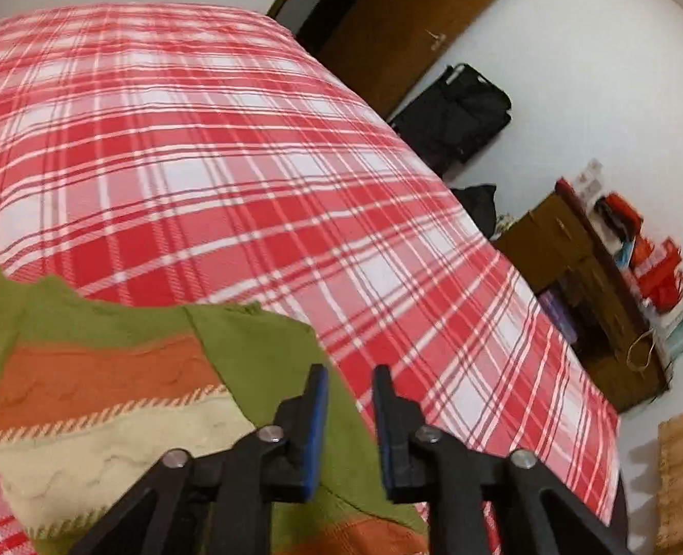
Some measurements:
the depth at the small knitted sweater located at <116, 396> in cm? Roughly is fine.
11
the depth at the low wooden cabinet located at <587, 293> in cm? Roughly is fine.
110
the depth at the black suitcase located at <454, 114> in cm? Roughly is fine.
170
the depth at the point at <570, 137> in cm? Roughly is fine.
132
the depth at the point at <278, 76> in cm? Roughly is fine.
51
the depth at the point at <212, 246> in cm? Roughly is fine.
23
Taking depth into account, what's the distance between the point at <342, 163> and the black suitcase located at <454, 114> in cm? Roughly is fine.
170
